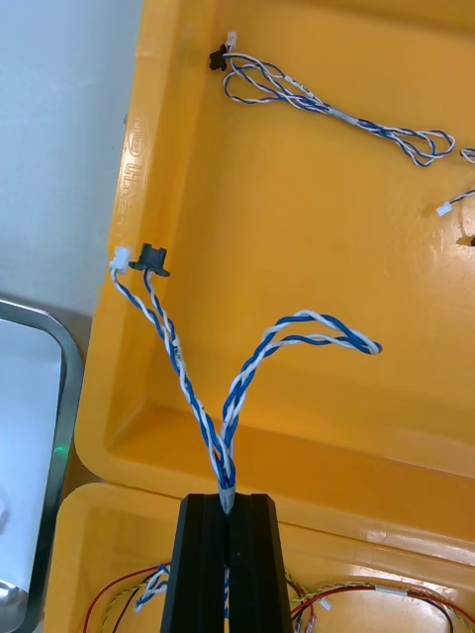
| depth at the point at [110, 264] | 0.191 metres |
| the point at [301, 517] z distance from camera | 0.212 metres |
| the point at [254, 283] depth (from camera) | 0.255 metres |
